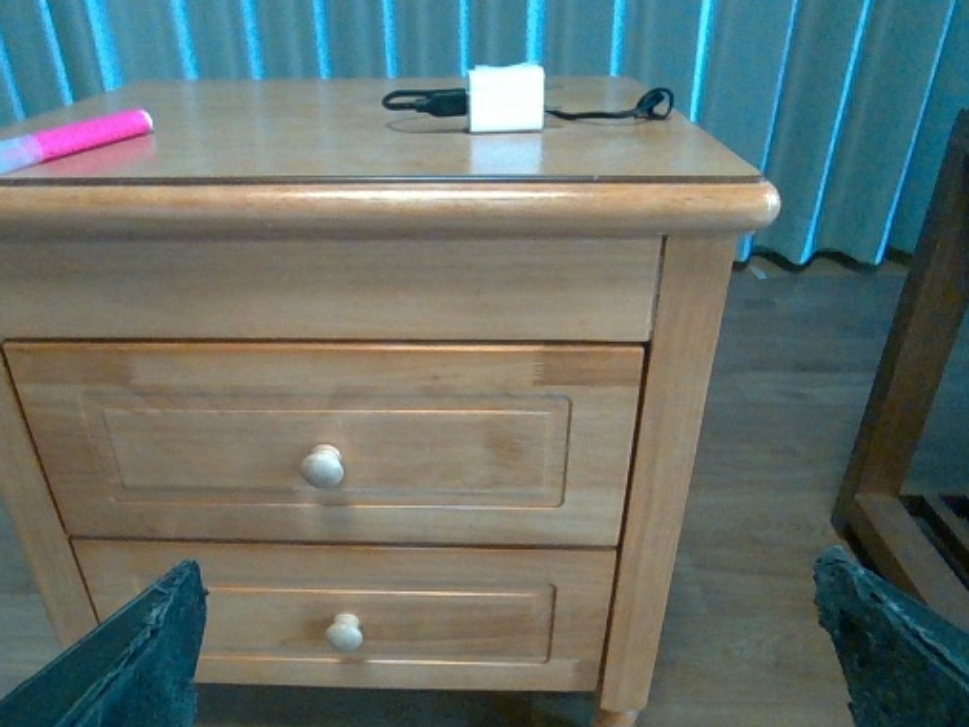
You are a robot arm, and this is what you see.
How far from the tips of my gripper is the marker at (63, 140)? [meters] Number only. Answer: 0.436
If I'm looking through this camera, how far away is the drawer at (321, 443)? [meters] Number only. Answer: 0.467
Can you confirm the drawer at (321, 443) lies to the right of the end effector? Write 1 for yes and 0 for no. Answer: 0
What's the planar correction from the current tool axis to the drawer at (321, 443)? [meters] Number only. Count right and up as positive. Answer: (-0.082, -0.182)
